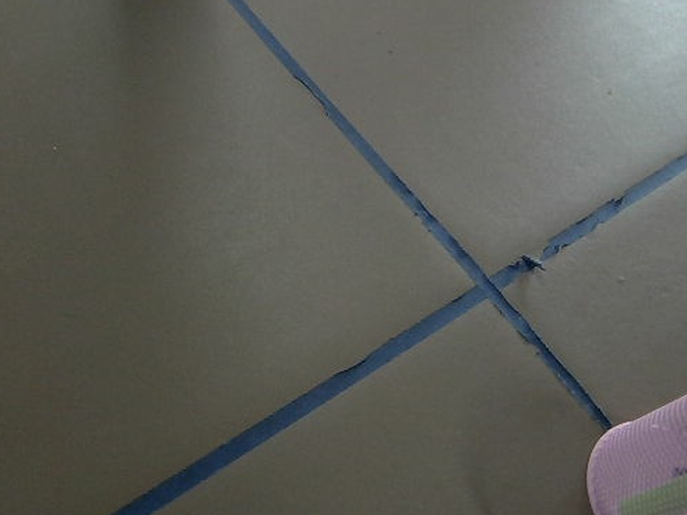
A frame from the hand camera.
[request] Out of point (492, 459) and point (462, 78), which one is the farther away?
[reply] Point (462, 78).
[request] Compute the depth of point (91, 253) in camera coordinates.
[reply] Roughly 36 centimeters.
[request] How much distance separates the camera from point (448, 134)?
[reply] Roughly 45 centimeters.
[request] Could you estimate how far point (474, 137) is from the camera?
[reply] Roughly 46 centimeters.
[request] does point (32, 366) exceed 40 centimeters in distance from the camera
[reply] No.
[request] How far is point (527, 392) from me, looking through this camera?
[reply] Roughly 36 centimeters.
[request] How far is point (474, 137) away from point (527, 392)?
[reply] Roughly 18 centimeters.
